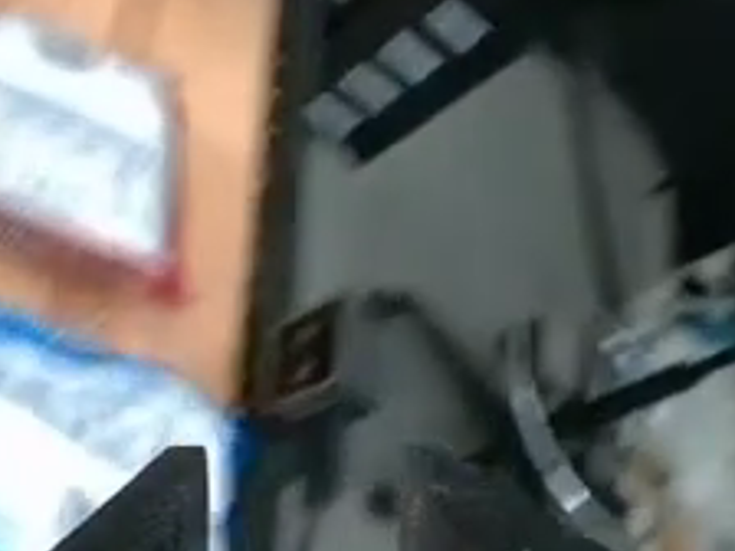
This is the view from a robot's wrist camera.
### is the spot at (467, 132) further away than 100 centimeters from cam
Yes

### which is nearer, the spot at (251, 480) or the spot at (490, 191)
The spot at (251, 480) is closer.

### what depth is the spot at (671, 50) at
319 centimeters or so.

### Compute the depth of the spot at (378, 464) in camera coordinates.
That's 181 centimeters.

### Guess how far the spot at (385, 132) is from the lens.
The spot at (385, 132) sits about 91 centimeters away.

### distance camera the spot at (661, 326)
The camera is 245 centimeters from the spot at (661, 326).

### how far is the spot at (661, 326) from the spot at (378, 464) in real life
The distance is about 91 centimeters.

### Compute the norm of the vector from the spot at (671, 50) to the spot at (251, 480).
Straight line: 298 centimeters.

